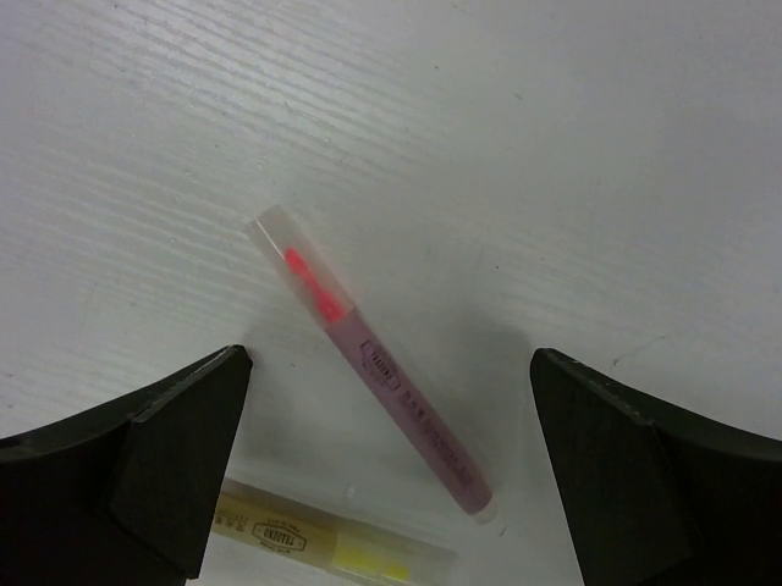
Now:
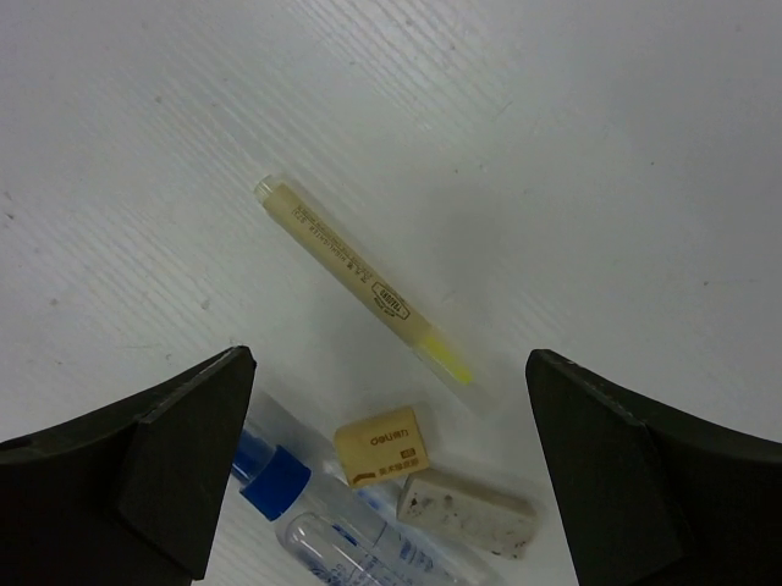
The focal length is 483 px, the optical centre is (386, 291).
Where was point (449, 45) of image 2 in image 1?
[225, 243]
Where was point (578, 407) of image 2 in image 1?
on the gripper
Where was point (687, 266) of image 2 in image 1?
[587, 354]
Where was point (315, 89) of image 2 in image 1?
[108, 346]
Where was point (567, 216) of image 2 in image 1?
[434, 360]
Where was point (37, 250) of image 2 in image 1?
out of view
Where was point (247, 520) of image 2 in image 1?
out of view
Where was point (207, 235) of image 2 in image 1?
hidden
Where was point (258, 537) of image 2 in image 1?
out of view
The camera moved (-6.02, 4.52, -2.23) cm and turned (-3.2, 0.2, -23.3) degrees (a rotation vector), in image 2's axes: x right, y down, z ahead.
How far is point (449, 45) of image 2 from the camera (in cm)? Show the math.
In image 1: (225, 243)
Lens distortion: small
With the camera's turn undone = (225, 243) rotated by (3.2, -0.2, 23.3) degrees = (259, 155)
Shift in x = 259 - 449 = -190 px
Pixels from centre = 259 - 386 = -127 px
Depth = (focal length * move right - pixels from centre * move ahead) / shift = (483 * (-6.02) - (-127) * (-2.23)) / (-190) = (-2907.66 - 283.21) / (-190) = -3190.87 / (-190) = 16.8 cm
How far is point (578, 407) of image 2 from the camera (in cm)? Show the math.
In image 1: it moves with the camera, so can't triangulate
Depth by eye ~ 10.7 cm
